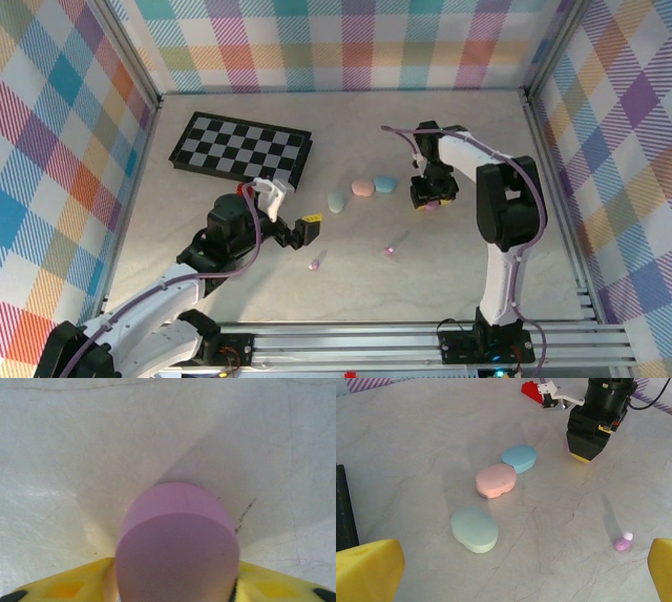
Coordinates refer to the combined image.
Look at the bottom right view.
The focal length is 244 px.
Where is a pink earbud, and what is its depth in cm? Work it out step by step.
Position in the image: (622, 542)
Edges: (616, 550), (632, 534)
Size in the image = sqrt((632 - 616)^2 + (550 - 534)^2) = 23 px
Actual size ≈ 2.8 cm
Distance = focal length * actual size / size in the image = 244 * 2.8 / 23 = 29.7 cm
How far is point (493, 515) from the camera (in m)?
0.318
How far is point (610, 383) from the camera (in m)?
0.316
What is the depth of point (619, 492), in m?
0.382
